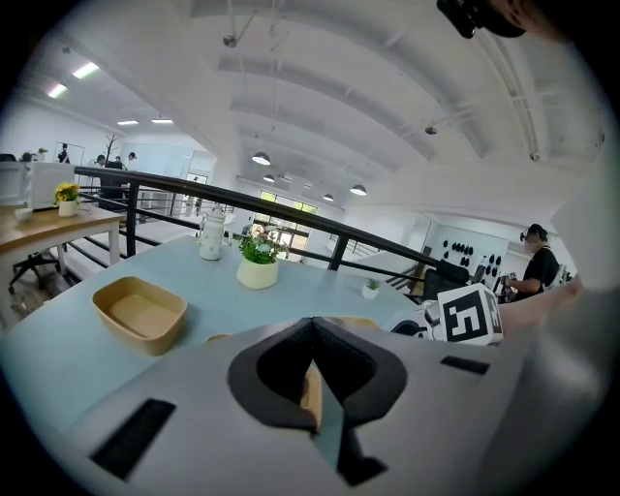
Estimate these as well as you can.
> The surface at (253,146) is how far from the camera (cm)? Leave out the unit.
468.8
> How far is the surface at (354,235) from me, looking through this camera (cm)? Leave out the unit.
89.5
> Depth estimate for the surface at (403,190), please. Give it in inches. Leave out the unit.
166.0
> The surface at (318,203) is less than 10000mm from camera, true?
Yes
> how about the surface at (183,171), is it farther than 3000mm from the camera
Yes
